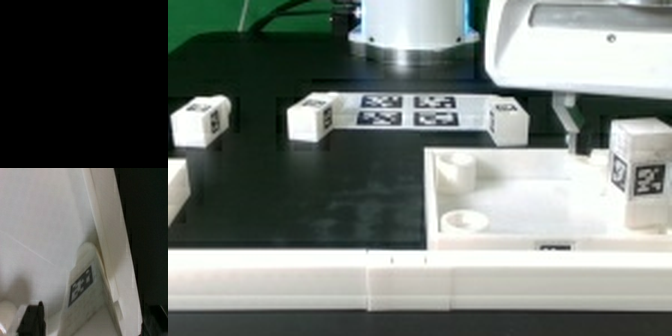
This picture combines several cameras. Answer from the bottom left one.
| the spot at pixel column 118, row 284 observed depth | 12.9cm |
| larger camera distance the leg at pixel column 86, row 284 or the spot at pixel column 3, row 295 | The spot at pixel column 3, row 295 |
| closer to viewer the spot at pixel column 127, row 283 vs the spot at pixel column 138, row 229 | The spot at pixel column 127, row 283 |
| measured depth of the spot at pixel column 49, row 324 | 15.8cm |
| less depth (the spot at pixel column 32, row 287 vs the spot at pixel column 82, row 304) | The spot at pixel column 82, row 304 |
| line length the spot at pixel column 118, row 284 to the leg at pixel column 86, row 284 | 5.5cm |
